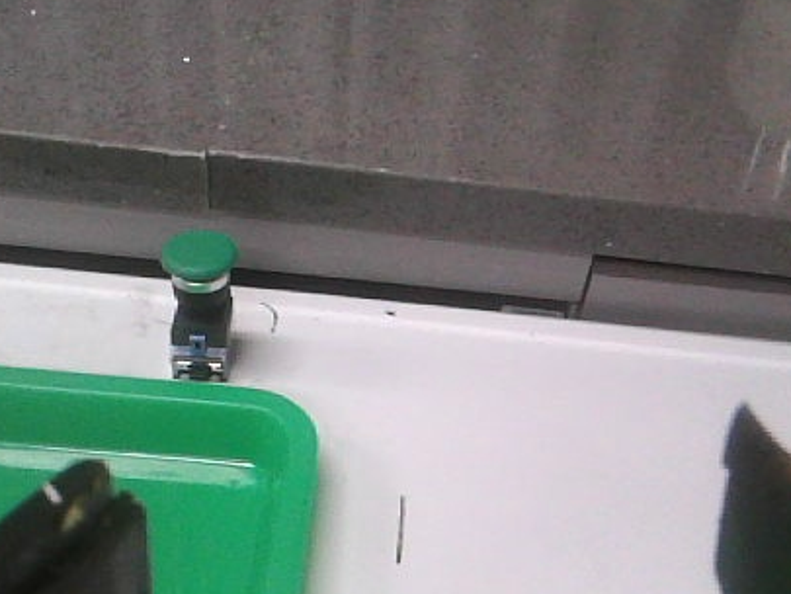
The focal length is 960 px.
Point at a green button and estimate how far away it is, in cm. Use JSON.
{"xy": [192, 256], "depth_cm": 48.0}
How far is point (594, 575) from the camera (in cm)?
44.0
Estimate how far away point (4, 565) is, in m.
0.09
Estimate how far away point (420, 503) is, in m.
0.46
